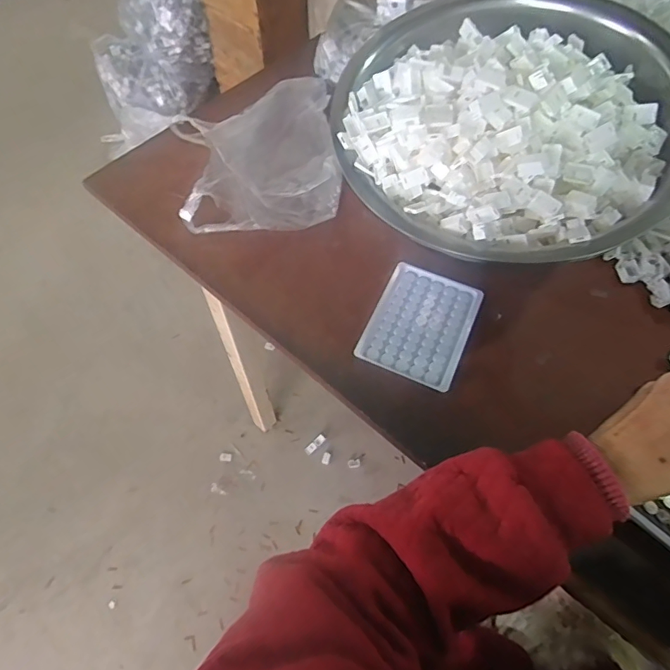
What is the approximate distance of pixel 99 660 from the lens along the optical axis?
967 mm

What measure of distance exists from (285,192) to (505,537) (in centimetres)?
42.5

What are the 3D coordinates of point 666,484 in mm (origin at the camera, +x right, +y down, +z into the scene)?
(198, 90, 294)

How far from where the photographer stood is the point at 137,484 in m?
1.116

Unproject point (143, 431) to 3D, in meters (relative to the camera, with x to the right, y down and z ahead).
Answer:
(-0.456, 0.230, 1.168)

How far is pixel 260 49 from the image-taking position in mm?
1323

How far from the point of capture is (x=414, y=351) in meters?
0.491

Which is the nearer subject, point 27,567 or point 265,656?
point 265,656

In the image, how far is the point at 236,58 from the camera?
141.4 cm

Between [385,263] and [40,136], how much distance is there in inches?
65.44

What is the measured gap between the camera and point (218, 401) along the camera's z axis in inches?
46.87

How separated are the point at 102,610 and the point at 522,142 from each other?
1140 millimetres

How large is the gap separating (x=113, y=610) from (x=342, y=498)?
1.729 feet

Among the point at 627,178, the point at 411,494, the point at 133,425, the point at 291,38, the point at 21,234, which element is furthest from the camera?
the point at 21,234

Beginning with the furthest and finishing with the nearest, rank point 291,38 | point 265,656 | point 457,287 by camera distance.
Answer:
point 291,38
point 457,287
point 265,656

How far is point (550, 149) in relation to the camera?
0.433m

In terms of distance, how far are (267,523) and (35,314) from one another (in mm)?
889

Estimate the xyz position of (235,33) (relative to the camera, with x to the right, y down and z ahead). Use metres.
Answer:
(-0.274, -0.828, 1.350)

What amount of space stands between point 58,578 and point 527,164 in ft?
3.849

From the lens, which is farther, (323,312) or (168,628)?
(168,628)

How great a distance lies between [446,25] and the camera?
57.6 cm

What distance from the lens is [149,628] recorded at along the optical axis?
98.7cm

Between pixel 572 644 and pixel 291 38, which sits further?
pixel 291 38
